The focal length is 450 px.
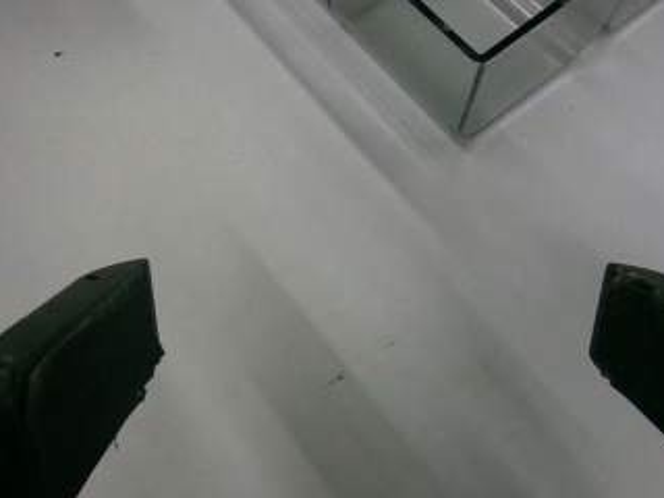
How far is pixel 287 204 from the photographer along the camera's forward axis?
14.2 centimetres

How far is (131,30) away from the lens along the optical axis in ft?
0.546

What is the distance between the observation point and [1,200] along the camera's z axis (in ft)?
0.500

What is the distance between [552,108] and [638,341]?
0.091 metres

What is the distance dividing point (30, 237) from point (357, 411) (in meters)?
0.119

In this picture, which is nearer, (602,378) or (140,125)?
(602,378)

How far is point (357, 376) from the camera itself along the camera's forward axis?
0.127m

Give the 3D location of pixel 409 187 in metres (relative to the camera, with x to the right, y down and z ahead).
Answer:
(0.024, -0.019, 0.140)

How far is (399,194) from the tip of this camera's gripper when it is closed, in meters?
0.038

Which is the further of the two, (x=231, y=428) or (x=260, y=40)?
(x=260, y=40)

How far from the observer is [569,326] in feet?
0.409

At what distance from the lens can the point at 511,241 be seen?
13.3cm

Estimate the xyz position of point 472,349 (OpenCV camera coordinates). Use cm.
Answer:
(3.9, 2.8, 12.6)

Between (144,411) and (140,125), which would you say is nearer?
(144,411)

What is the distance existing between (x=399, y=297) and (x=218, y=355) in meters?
0.055

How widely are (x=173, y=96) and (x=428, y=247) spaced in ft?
0.334

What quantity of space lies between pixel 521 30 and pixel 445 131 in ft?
0.152

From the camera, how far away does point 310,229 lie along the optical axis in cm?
13.9

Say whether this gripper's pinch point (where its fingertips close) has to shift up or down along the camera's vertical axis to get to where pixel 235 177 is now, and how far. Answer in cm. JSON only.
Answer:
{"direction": "up", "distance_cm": 3.0}

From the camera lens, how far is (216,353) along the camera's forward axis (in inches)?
5.19

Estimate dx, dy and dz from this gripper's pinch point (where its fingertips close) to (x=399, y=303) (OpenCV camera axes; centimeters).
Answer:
(1.0, 1.0, 1.9)

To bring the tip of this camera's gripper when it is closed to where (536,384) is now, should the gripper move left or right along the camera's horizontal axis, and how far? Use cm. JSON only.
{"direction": "right", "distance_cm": 4.6}

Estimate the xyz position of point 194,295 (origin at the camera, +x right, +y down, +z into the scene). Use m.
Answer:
(-0.042, 0.014, 0.137)

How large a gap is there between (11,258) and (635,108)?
20.5 centimetres

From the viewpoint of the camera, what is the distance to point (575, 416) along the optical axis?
0.119m
